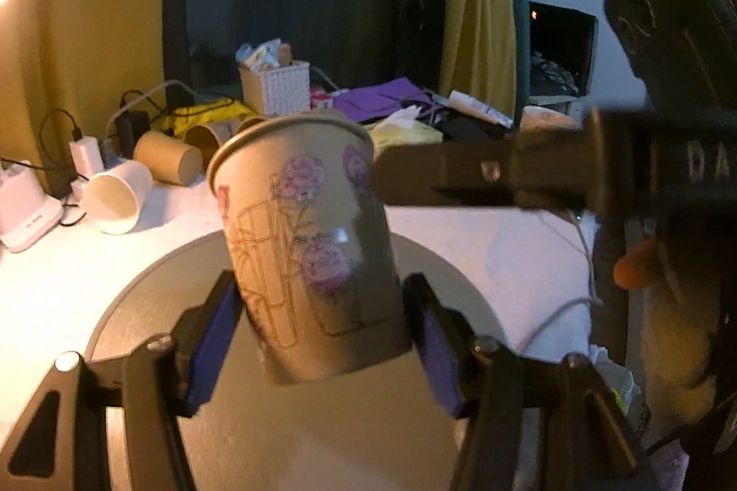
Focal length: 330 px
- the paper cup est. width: 2.3 in
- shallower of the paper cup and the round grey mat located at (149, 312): the paper cup
